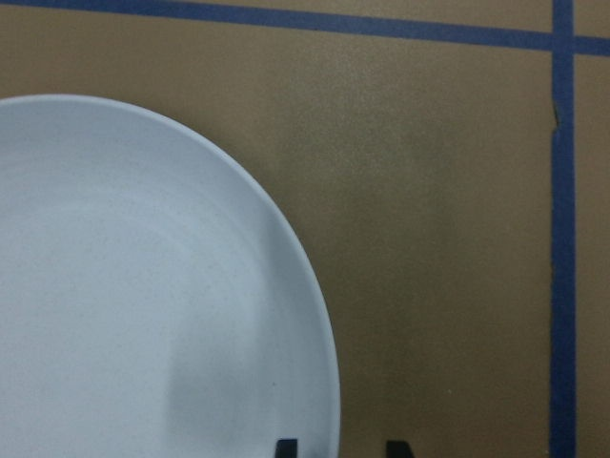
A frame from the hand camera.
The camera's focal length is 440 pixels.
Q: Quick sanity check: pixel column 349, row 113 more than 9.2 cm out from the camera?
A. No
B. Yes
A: B
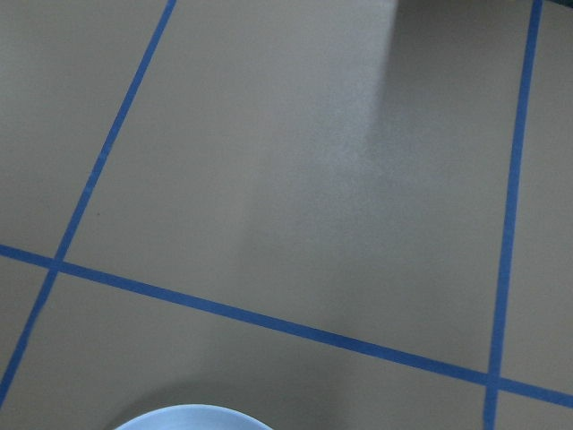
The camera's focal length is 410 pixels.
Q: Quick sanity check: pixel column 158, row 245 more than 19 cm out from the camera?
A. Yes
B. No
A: A
